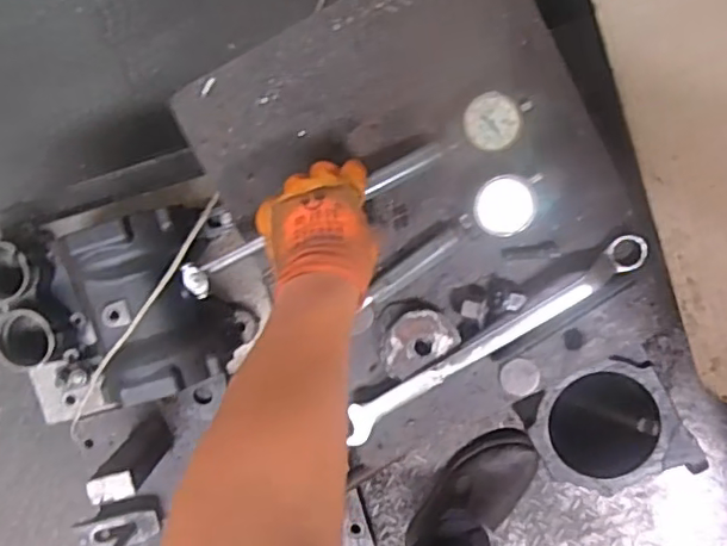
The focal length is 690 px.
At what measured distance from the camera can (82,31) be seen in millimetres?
1271

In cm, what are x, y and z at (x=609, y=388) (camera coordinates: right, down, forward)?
(32.0, 14.9, 89.9)

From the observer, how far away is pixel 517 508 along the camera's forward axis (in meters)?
1.106

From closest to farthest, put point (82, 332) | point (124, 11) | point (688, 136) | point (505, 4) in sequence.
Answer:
point (688, 136) → point (505, 4) → point (82, 332) → point (124, 11)

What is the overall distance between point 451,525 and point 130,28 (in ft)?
3.314

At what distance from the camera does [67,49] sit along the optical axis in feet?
4.458

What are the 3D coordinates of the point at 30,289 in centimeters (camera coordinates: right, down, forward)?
(-48.3, 2.3, 100.4)

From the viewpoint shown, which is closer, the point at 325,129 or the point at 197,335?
the point at 325,129

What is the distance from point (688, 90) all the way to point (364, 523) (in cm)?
84.0

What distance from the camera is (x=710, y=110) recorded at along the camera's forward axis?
1.552 feet

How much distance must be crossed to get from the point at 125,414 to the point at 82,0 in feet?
2.437

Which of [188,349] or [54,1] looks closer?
[188,349]

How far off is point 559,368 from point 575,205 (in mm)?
159

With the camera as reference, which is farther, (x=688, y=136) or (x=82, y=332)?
(x=82, y=332)

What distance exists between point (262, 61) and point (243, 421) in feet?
1.320

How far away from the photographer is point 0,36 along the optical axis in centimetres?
133.6

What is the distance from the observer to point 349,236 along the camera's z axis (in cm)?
54.8

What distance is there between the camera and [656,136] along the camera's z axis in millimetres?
566

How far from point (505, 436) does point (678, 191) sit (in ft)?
1.995

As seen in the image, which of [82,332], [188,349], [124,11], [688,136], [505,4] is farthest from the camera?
[124,11]

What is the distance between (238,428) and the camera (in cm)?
35.8

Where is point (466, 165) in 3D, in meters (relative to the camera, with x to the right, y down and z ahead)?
(0.098, -0.103, 0.659)

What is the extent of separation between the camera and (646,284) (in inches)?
26.33
